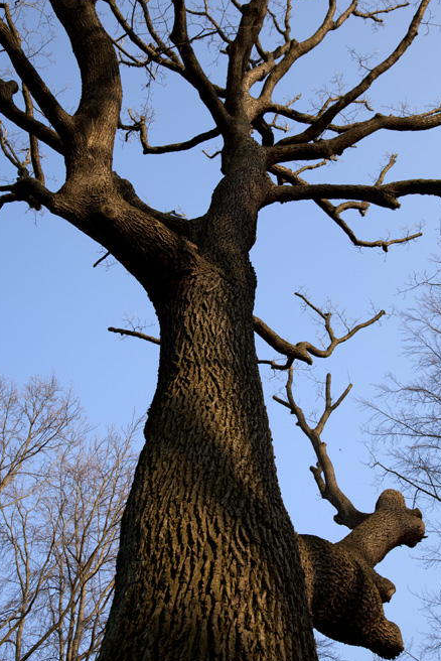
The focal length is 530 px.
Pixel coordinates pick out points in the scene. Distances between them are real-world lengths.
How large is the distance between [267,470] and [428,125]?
448 cm

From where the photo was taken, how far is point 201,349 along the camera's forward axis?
253 cm

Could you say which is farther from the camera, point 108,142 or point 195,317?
point 108,142

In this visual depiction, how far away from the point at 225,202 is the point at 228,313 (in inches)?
45.7

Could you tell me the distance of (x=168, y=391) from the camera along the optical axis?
240cm

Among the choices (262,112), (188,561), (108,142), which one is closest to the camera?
(188,561)

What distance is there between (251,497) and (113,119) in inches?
110

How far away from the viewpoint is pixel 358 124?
4.93 meters

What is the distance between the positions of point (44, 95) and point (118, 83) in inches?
22.3

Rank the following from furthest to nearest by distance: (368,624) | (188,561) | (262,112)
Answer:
(262,112), (368,624), (188,561)

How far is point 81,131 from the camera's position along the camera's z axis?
3.47m

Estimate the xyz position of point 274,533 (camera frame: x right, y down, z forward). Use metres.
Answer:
(0.19, 0.72, 1.90)

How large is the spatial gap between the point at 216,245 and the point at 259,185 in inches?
37.9

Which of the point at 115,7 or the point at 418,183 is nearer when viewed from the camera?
the point at 418,183

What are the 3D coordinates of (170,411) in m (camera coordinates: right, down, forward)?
(-0.21, 0.35, 2.28)

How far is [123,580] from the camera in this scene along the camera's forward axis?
1771mm

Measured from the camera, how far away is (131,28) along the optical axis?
4.42m

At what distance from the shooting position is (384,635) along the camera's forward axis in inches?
108

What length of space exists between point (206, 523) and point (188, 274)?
1.48m

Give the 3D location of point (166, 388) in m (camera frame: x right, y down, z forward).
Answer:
(-0.25, 0.26, 2.44)

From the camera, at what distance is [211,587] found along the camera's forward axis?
5.28 ft

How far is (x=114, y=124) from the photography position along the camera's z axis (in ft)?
11.9

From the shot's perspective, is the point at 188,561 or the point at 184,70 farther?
the point at 184,70
